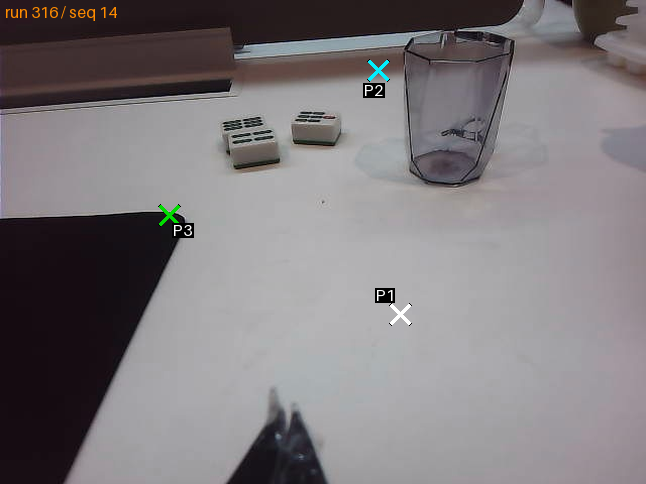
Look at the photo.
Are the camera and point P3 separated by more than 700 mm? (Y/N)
N
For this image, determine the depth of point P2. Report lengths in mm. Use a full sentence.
As far as I can tell, point P2 is 622 mm from the camera.
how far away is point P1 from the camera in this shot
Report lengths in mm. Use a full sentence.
Along the camera's viewing axis, point P1 is 271 mm out.
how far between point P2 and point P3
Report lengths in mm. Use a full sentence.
distance from point P2 to point P3 is roughly 385 mm
